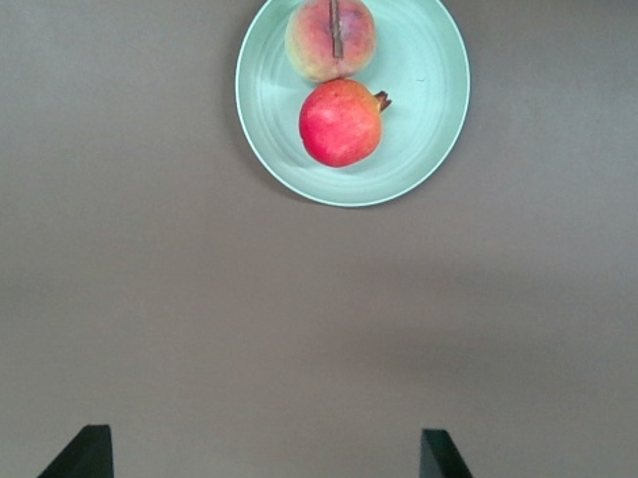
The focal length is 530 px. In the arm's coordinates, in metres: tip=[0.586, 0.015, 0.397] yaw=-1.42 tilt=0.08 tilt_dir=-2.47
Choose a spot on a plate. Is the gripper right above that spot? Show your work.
Plate: at (420, 68)
Going straight down, the gripper lands at: (275, 235)
Error right in the image ~ 0.148 m
Error up in the image ~ 0.168 m
Image right, in the arm's axes = (cos(yaw), sin(yaw)) = (cos(-1.42), sin(-1.42)) = (0.150, -0.989)
Image up, in the arm's axes = (-sin(yaw), cos(yaw)) = (0.989, 0.150)
Move = error right * image right + error up * image up = 0.148 * (0.150, -0.989) + 0.168 * (0.989, 0.150) = (0.188, -0.121) m
Target = tip + move = (0.586, 0.015) + (0.188, -0.121) = (0.774, -0.106) m
Length of the move = sqrt(0.188**2 + (-0.121)**2) = 0.224 m
Lined up (within 0.02 m)? 0.224 >= 0.02, so no
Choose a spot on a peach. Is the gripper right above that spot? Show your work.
Peach: at (331, 38)
Going straight down, the gripper lands at: (275, 235)
Error right in the image ~ 0.052 m
Error up in the image ~ 0.182 m
Image right, in the arm's axes = (cos(yaw), sin(yaw)) = (cos(-1.42), sin(-1.42)) = (0.150, -0.989)
Image up, in the arm's axes = (-sin(yaw), cos(yaw)) = (0.989, 0.150)
Move = error right * image right + error up * image up = 0.052 * (0.150, -0.989) + 0.182 * (0.989, 0.150) = (0.188, -0.024) m
Target = tip + move = (0.586, 0.015) + (0.188, -0.024) = (0.774, -0.009) m
Length of the move = sqrt(0.188**2 + (-0.024)**2) = 0.190 m
Lined up (within 0.02 m)? 0.190 >= 0.02, so no
